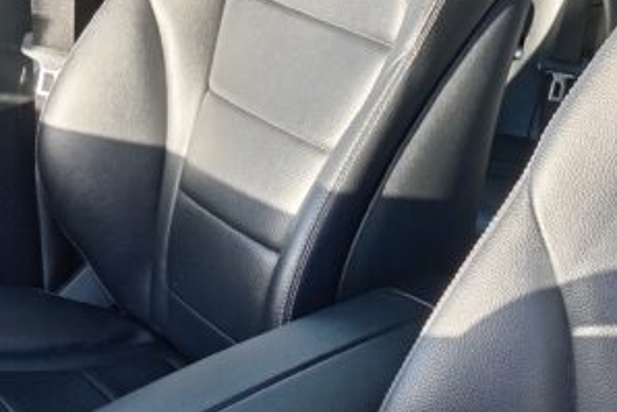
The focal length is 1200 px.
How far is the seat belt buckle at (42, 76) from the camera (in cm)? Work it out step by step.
Edge pixels: (65, 52), (37, 108)
Real size ~ 7.0 cm
Size in pixels = sqrt((65 - 37)**2 + (108 - 52)**2) = 63 px
Depth = focal length * real size / size in pixels = 1200 * 7.0 / 63 = 133.3 cm
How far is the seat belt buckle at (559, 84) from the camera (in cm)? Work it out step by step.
Edge pixels: (555, 61), (555, 108)
Real size ~ 6.9 cm
Size in pixels = 108 - 61 = 47 px
Depth = focal length * real size / size in pixels = 1200 * 6.9 / 47 = 176.2 cm
